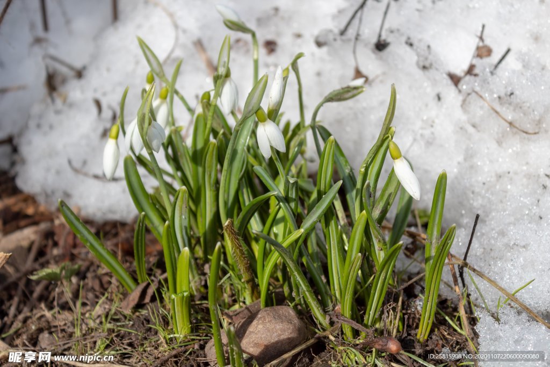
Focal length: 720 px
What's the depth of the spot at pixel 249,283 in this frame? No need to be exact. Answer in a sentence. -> It's roughly 34cm from the lens.
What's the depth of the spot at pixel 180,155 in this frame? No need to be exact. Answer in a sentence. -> It's roughly 37cm from the lens.
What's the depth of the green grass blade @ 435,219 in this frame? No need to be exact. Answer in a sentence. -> It's roughly 32cm from the lens.
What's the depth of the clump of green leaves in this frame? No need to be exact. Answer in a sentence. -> It's roughly 36cm from the lens.
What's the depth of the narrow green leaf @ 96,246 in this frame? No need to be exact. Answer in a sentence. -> It's roughly 35cm from the lens.
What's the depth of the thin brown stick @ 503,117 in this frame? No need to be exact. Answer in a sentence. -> It's roughly 40cm from the lens.
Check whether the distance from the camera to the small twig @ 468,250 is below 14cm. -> no
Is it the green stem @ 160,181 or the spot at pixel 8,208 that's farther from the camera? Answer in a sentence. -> The spot at pixel 8,208 is the farther one.
